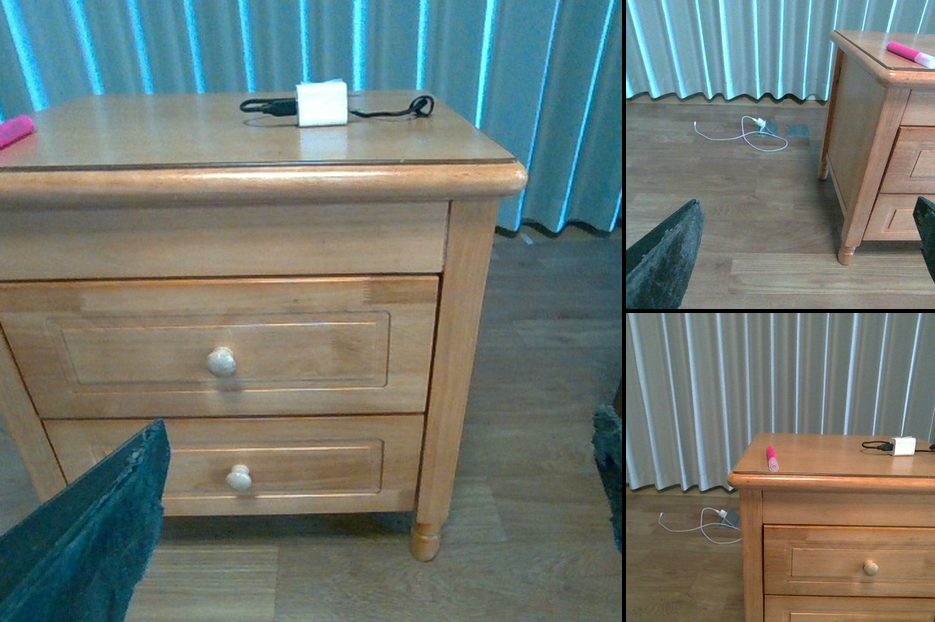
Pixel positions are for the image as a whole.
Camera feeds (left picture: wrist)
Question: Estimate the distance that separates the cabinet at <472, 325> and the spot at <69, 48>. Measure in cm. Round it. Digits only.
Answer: 122

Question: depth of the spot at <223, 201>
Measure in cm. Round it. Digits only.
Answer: 38

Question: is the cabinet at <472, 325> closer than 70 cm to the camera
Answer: Yes

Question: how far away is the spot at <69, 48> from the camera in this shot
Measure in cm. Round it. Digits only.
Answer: 122

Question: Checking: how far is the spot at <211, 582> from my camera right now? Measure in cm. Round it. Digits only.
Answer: 62

